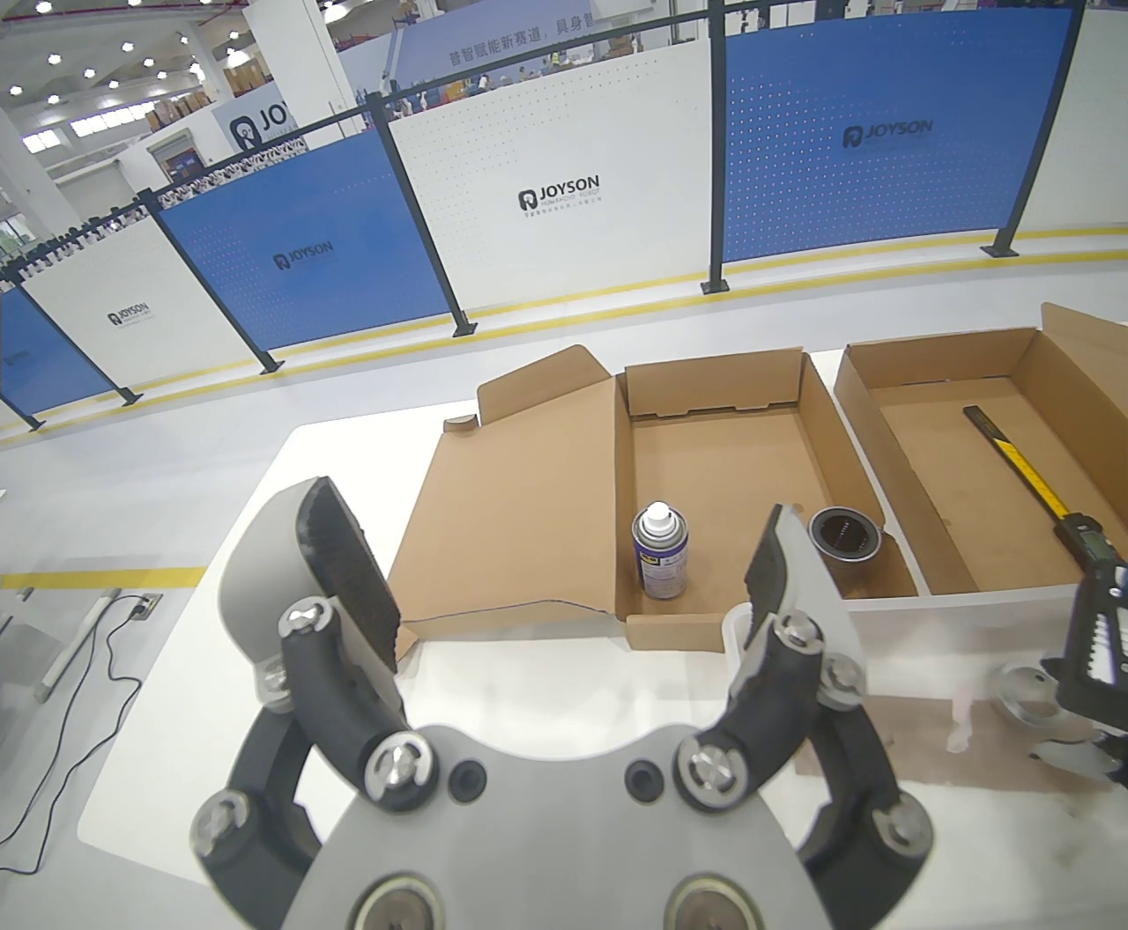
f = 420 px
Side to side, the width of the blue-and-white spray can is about four centimetres.
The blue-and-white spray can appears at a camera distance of thirty-two centimetres.
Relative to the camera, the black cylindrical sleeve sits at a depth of thirty-three centimetres.
